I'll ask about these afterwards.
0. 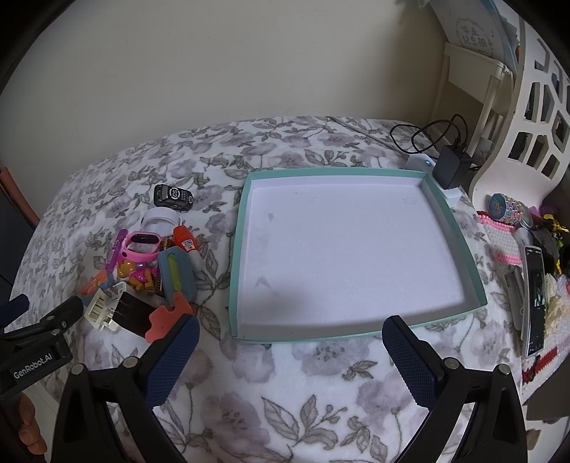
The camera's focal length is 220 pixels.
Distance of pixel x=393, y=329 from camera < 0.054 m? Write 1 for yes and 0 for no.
0

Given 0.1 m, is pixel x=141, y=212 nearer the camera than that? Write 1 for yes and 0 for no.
0

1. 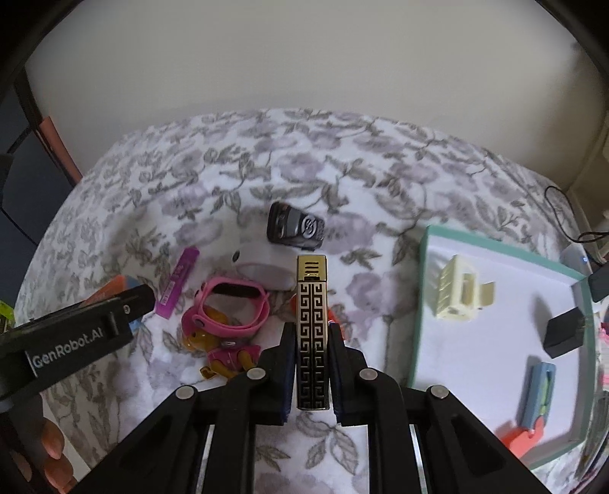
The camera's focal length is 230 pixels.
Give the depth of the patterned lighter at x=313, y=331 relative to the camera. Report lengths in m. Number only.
0.110

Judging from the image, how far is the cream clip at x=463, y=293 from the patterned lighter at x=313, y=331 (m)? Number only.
0.141

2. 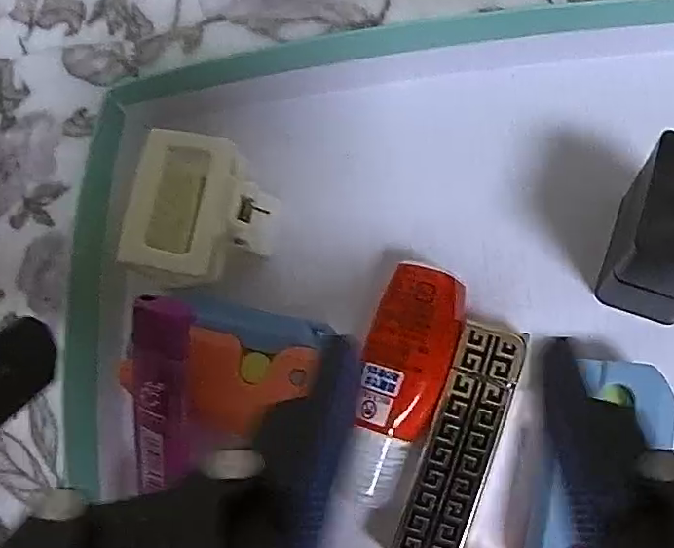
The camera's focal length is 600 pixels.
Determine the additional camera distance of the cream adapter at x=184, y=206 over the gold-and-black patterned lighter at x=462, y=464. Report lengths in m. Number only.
0.038

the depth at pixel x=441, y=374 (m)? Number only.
0.174

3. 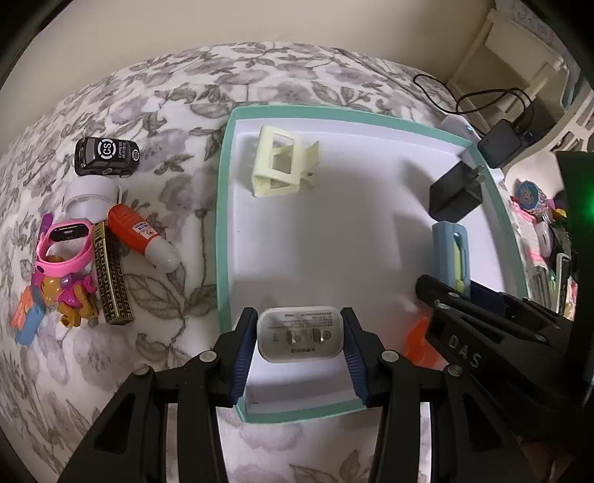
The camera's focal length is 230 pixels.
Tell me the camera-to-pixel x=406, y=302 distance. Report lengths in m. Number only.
0.160

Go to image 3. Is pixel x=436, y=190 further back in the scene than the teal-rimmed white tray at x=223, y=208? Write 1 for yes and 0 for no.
1

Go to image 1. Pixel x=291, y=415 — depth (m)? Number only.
0.160

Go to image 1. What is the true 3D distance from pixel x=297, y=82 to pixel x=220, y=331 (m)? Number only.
0.458

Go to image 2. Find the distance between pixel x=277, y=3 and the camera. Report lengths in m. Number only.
0.255

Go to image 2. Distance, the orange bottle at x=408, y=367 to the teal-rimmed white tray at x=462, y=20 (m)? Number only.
0.121

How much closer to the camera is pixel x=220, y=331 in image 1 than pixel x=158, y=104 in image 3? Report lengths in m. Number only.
0.038

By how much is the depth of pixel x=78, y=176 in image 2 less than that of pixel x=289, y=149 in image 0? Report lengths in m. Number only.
0.149

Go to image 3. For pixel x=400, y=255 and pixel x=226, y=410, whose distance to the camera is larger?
pixel x=400, y=255

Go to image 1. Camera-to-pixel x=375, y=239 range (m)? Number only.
0.231

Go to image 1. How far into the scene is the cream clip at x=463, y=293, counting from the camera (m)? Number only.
0.167

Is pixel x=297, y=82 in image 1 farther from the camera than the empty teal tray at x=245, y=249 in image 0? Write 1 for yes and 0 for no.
1

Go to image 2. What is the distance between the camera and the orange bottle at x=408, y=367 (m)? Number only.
0.174

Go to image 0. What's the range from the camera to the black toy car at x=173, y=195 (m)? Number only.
0.283

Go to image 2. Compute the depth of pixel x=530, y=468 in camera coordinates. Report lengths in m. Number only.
0.176

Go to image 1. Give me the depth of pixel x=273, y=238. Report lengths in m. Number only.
0.175

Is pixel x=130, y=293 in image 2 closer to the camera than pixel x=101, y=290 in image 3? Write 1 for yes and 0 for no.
0

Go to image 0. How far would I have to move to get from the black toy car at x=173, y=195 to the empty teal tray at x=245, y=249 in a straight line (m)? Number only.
0.135

